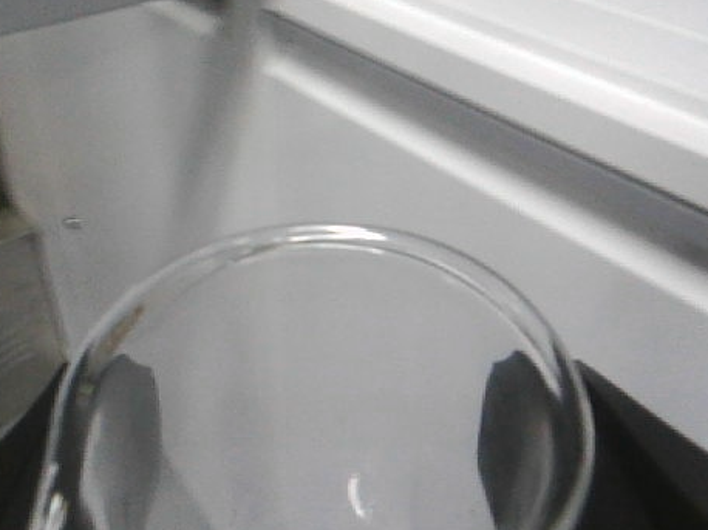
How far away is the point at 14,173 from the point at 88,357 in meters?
1.147

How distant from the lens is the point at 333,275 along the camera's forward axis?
11.7 cm

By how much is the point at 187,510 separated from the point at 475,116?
1.122ft

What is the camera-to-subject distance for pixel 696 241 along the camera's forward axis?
14.03 inches

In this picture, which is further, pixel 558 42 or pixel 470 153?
pixel 470 153

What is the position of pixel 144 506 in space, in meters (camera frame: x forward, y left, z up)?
(0.104, 0.028, -0.032)

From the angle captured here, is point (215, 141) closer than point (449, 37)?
No

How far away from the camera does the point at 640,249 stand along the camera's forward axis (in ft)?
1.230

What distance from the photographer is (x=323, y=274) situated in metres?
0.117

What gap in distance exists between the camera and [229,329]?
0.120 m

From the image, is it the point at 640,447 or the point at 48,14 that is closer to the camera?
the point at 640,447

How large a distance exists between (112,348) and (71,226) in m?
0.990

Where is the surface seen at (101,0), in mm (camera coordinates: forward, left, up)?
(386, 131, 138)

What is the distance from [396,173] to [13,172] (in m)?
0.852

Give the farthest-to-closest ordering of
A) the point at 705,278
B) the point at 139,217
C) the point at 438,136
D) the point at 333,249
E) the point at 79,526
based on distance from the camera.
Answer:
the point at 139,217 > the point at 438,136 > the point at 705,278 > the point at 333,249 > the point at 79,526

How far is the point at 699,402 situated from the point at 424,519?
1.018 feet

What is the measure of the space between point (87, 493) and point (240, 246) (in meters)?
0.041

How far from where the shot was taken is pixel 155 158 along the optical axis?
0.752 meters

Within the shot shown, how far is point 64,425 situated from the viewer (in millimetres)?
95

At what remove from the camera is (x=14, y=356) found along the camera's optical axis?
1222 millimetres

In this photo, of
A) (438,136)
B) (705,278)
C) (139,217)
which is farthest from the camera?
(139,217)

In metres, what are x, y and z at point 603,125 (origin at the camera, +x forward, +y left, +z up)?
(0.357, -0.116, 0.065)

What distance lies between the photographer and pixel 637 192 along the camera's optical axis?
368 mm
